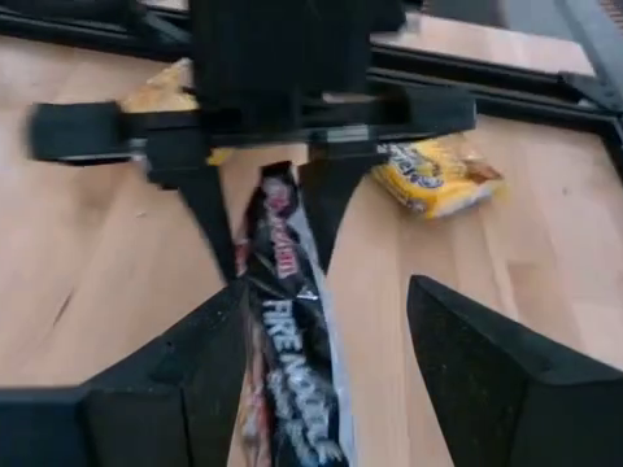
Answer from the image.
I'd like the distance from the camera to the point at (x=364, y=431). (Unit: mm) 266 mm.
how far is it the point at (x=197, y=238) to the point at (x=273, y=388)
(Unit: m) 0.204 m.
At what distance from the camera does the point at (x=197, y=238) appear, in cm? 32.1 cm.
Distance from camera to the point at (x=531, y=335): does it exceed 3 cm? Yes.
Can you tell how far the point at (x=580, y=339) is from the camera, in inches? 13.1 in.
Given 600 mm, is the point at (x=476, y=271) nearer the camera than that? Yes.
